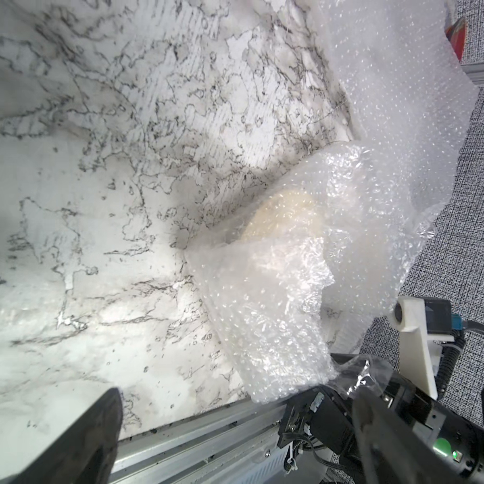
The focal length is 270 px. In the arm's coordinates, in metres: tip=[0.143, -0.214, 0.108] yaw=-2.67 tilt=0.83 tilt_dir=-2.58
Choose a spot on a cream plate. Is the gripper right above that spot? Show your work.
Cream plate: at (284, 214)
Going straight down, the gripper lands at: (109, 293)
Offset right in the image ≈ 0.121 m
Offset up in the image ≈ 0.026 m
Image right, in the arm's axes = (cos(yaw), sin(yaw)) = (cos(-2.67), sin(-2.67)) = (-0.891, -0.454)
Image up, in the arm's axes = (-sin(yaw), cos(yaw)) = (0.454, -0.891)
Move = offset right × image right + offset up × image up = 0.121 × (-0.891, -0.454) + 0.026 × (0.454, -0.891) = (-0.096, -0.078) m
New position = tip + move = (0.143, -0.214) + (-0.096, -0.078) = (0.047, -0.292) m
Length of the move = √((-0.096)² + (-0.078)²) = 0.124 m
Lined up (within 0.02 m)? 0.124 ≥ 0.02, so no
